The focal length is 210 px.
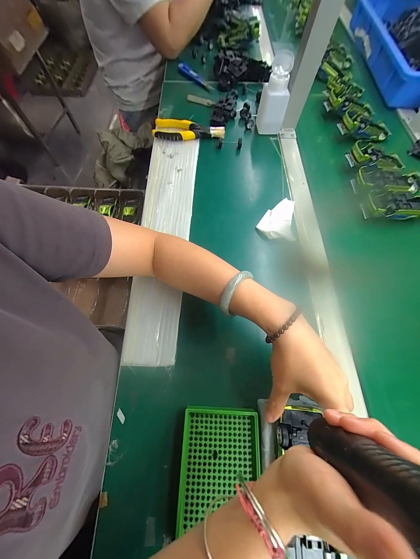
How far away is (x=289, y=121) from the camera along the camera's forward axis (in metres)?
0.479

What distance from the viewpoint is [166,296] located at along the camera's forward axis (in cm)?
31.6

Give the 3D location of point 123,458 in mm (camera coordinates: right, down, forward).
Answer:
(-108, 225, 257)

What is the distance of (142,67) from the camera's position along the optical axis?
27.93 inches

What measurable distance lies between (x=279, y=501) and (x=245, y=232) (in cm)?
35.2

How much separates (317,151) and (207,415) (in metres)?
0.704

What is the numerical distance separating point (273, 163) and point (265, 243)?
0.217 meters

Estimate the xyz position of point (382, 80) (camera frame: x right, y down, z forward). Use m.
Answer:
(0.486, -0.560, 0.578)

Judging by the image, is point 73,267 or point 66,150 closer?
point 73,267

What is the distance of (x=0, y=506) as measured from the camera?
0.444ft

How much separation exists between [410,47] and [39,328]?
3.291 feet

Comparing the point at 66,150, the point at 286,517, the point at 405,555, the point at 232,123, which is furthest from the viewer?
the point at 66,150

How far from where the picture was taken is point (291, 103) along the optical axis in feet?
1.461

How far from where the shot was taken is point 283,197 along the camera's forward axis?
0.415 metres

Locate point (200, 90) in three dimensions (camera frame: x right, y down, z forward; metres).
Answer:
(-0.028, -0.537, 0.583)

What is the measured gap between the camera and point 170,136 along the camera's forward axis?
47.9 centimetres

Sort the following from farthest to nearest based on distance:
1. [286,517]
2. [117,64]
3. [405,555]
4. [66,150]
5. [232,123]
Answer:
[66,150], [117,64], [232,123], [286,517], [405,555]

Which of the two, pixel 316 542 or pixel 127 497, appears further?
pixel 127 497

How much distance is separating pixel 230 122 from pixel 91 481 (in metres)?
0.710

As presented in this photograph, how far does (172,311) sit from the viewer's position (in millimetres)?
315

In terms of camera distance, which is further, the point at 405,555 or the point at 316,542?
the point at 316,542

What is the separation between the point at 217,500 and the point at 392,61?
3.337ft

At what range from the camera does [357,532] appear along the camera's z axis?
0.303ft
